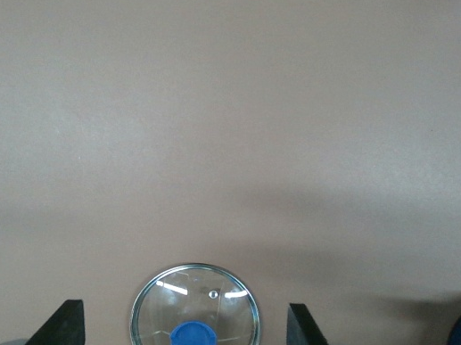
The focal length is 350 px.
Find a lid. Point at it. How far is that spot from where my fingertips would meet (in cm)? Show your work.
Where the fingertips would meet: pixel (186, 322), depth ≈ 16.4 cm
Lid: pixel (195, 324), depth ≈ 41.0 cm
Forward = object depth - fingertip depth = 41.0 - 16.4 = 24.6 cm
Right of the fingertips ≈ -0.4 cm
Down from the fingertips ≈ 9.6 cm
Straight-line distance = √(forward² + right² + down²) = √(24.6² + (-0.4)² + 9.6²) = 26.4 cm
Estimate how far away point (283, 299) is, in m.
0.46
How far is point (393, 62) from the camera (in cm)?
43.8
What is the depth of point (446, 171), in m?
0.45
